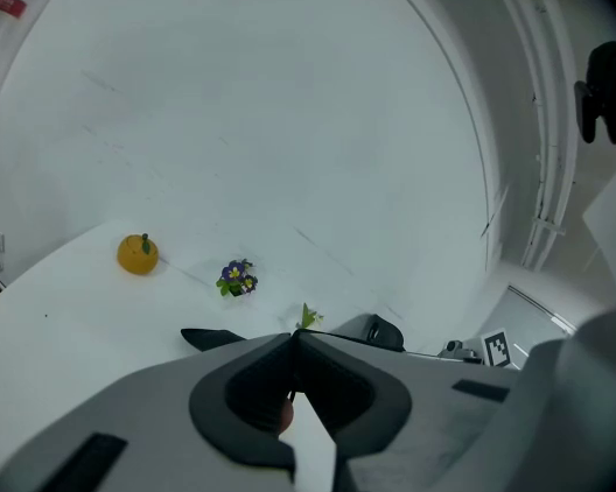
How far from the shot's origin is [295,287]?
619 mm

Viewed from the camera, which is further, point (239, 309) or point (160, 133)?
point (239, 309)

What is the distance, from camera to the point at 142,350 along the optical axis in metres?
0.202

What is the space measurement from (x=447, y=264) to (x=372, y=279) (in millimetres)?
713

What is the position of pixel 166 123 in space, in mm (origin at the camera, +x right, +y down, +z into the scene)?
(-336, -302, 297)

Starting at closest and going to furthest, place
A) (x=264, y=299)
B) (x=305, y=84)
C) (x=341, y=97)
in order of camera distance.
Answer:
1. (x=305, y=84)
2. (x=341, y=97)
3. (x=264, y=299)

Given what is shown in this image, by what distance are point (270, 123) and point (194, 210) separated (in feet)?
0.994

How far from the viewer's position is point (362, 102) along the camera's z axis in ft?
1.491

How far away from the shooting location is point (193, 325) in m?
0.337

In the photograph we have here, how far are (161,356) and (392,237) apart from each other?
821mm

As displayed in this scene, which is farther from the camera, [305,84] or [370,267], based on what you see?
[370,267]

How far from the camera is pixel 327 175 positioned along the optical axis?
0.506m

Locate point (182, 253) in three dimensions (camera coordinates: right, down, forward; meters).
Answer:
(-0.355, 0.021, 0.431)

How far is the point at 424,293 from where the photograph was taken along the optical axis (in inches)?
40.80

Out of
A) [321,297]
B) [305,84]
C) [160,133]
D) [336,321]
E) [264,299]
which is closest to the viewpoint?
[160,133]

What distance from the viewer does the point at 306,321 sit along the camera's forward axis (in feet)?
1.998

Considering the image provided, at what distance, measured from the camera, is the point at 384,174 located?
1.910 ft

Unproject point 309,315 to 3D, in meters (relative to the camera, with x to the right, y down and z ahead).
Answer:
(0.008, 0.250, 0.608)

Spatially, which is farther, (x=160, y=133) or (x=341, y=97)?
(x=341, y=97)

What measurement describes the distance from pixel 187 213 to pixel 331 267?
0.501m

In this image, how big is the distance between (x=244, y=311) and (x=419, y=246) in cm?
84.5

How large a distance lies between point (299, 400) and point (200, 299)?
0.378 metres

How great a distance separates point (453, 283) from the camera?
1224mm
